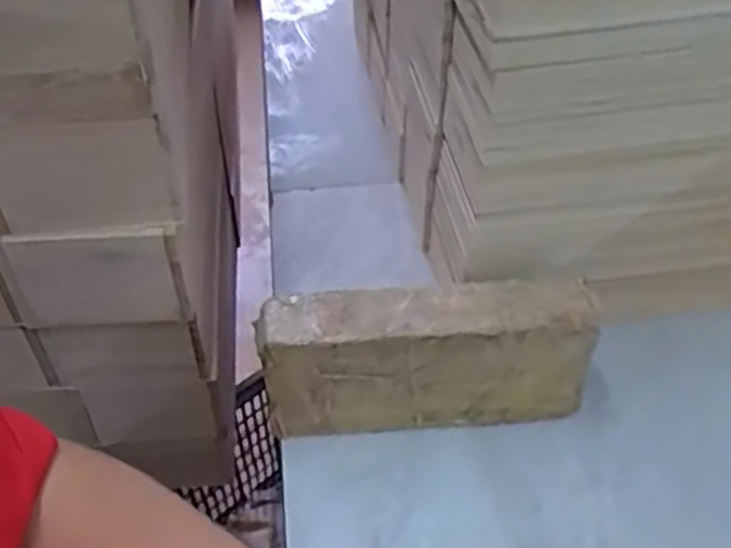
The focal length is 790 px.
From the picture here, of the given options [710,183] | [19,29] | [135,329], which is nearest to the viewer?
[19,29]

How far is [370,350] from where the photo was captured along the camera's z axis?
0.489 meters

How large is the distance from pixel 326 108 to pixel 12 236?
1.396 ft

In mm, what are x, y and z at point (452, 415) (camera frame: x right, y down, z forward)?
(59, 97, 541)

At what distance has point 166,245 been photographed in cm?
52.5

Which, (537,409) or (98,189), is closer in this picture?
(98,189)

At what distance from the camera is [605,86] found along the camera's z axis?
44.4cm

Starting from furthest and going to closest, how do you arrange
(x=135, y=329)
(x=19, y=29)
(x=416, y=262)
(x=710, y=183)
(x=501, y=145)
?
(x=416, y=262) > (x=135, y=329) > (x=710, y=183) > (x=501, y=145) > (x=19, y=29)

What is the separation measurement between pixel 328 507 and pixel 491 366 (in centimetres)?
14.0

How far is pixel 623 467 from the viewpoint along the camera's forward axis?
1.774ft

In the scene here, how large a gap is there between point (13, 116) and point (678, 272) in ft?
1.486

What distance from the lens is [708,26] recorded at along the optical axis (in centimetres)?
43.1

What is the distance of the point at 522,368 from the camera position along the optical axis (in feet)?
1.699

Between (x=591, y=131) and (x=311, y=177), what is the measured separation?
14.16 inches

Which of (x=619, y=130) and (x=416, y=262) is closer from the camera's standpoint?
(x=619, y=130)

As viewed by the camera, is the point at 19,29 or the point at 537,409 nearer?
the point at 19,29

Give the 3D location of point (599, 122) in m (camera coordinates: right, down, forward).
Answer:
(0.131, -0.085, 0.461)

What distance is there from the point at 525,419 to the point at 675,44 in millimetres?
256

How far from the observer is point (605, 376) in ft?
1.906

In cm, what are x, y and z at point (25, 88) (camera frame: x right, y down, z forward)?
(-18.9, -10.3, 42.8)

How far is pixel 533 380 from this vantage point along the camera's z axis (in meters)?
0.526

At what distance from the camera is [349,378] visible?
505mm

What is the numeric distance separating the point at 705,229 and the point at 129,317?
40.9 cm
